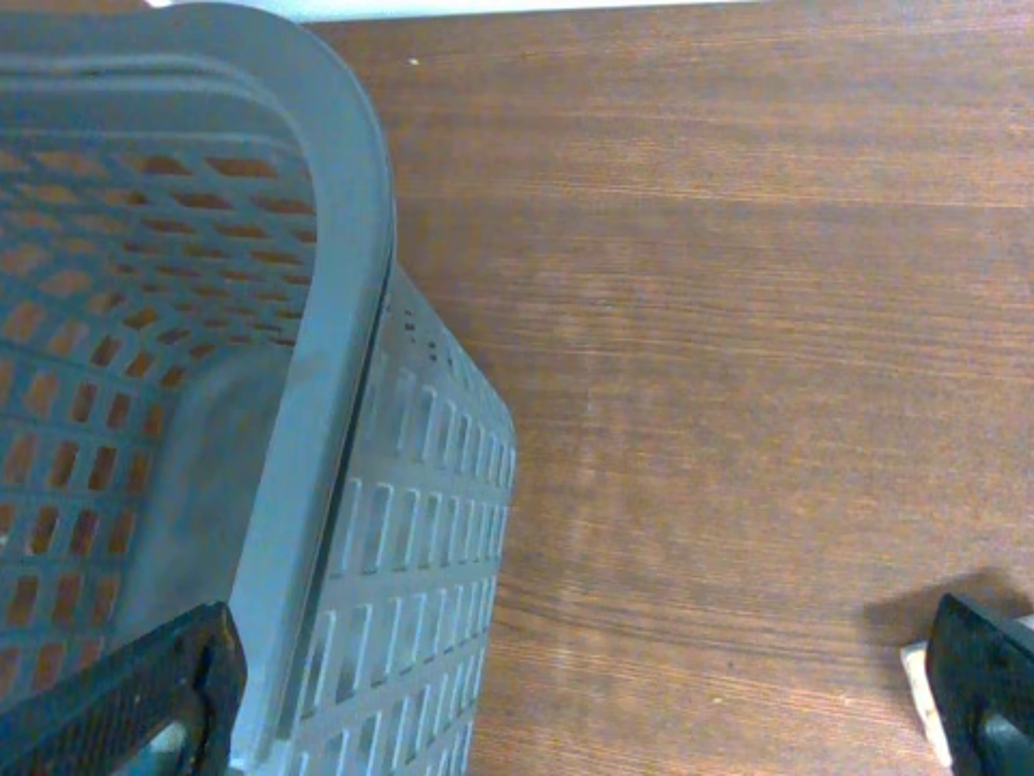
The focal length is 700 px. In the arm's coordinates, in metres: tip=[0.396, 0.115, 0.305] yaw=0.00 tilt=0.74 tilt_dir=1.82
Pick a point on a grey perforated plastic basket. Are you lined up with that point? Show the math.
Grey perforated plastic basket: at (207, 421)
Spot straight below the gripper: (706, 589)
Offset right in the picture ≈ -0.315 m
Offset up in the picture ≈ 0.100 m
Picture right, in the arm's axes = (cos(yaw), sin(yaw)) = (cos(0.00), sin(0.00)) = (1.000, 0.000)
Picture up, in the arm's axes = (-sin(yaw), cos(yaw)) = (0.000, 1.000)
Move = offset right * picture right + offset up * picture up = -0.315 * (1.000, 0.000) + 0.100 * (0.000, 1.000) = (-0.315, 0.100) m
Target = tip + move = (0.396, 0.115) + (-0.315, 0.100) = (0.081, 0.215) m
Distance to move = sqrt((-0.315)^2 + 0.100^2) = 0.330 m
Lined up (within 0.02 m)? 0.330 >= 0.02, so no
